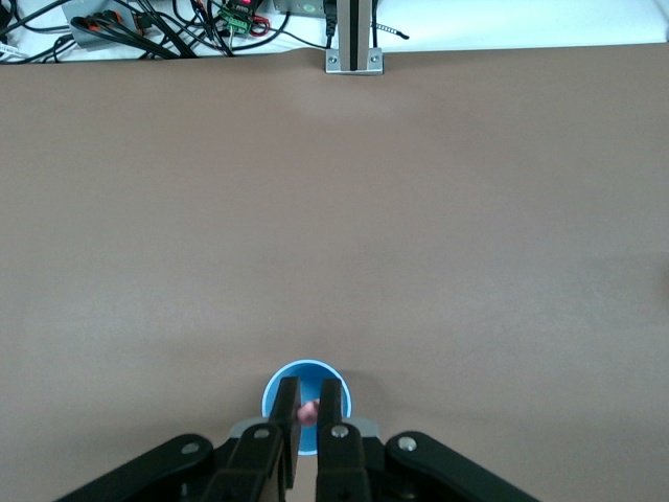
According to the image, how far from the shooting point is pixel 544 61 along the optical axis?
558mm

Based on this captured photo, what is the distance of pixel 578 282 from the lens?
0.474 meters

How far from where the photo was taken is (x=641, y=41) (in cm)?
56.4

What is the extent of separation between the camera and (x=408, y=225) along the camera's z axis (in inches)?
19.68

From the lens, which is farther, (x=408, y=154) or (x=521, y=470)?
(x=408, y=154)

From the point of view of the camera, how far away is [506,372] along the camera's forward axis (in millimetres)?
449

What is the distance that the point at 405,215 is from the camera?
0.503 m

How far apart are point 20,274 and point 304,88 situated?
0.436 m

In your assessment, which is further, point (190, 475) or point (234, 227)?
point (234, 227)

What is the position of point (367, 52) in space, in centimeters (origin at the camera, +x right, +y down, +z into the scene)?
(3.9, -26.0, 52.4)

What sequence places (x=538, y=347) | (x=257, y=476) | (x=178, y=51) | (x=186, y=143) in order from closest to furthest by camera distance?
1. (x=257, y=476)
2. (x=538, y=347)
3. (x=186, y=143)
4. (x=178, y=51)

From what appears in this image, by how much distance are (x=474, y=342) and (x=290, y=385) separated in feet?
1.172

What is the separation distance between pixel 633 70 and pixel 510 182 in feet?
0.816

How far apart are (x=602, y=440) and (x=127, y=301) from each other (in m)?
0.558

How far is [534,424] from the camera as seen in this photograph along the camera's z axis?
434mm

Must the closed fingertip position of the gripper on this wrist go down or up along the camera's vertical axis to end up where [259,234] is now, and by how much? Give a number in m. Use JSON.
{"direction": "up", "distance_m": 0.082}

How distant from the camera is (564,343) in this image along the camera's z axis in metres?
0.456

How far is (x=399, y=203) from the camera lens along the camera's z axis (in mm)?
508

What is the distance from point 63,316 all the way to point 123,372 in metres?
0.106

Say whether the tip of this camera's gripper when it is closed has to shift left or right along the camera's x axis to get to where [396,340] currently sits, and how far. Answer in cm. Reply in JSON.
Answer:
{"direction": "right", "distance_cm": 7.9}

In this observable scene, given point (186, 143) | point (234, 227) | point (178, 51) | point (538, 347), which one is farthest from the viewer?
point (178, 51)

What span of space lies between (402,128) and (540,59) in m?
0.224

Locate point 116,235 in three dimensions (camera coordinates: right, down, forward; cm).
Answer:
(-27.9, -2.1, 50.8)

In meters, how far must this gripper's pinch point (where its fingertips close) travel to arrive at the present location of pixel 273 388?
0.221

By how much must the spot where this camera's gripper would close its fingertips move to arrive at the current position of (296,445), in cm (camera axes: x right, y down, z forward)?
(-0.4, 0.8, -2.2)

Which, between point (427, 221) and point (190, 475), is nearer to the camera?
point (190, 475)

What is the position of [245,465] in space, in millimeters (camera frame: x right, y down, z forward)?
(-23, 53, 99)
